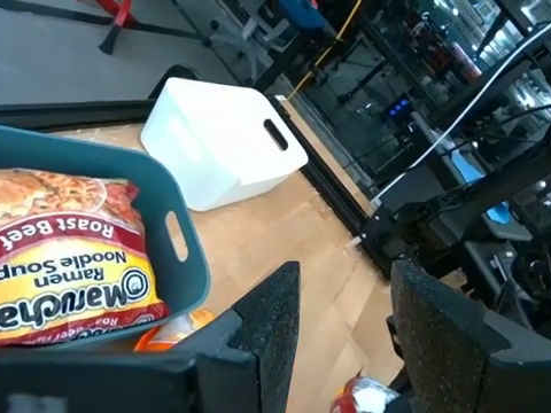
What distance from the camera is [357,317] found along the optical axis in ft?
1.77

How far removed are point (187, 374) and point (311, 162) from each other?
696 mm

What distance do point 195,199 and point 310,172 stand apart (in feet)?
1.01

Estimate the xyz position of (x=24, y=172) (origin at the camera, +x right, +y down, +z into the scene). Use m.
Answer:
(-0.156, -0.021, 0.246)

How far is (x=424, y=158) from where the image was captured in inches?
40.51

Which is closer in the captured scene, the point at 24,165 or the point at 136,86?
the point at 24,165

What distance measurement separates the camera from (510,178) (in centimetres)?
53.5

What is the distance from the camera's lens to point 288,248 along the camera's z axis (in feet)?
1.74

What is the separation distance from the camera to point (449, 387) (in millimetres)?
67

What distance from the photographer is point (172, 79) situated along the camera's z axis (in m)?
0.42

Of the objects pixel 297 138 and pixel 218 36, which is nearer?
pixel 297 138

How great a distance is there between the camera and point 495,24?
278.9 centimetres

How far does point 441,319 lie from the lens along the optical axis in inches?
2.76

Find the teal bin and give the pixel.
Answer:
(173,230)

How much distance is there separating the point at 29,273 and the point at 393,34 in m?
3.47

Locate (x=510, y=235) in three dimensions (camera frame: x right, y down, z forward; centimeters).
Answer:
(69.5, 8.7, 103.5)

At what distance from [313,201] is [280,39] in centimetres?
231.7

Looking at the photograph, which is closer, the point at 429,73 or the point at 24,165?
the point at 24,165
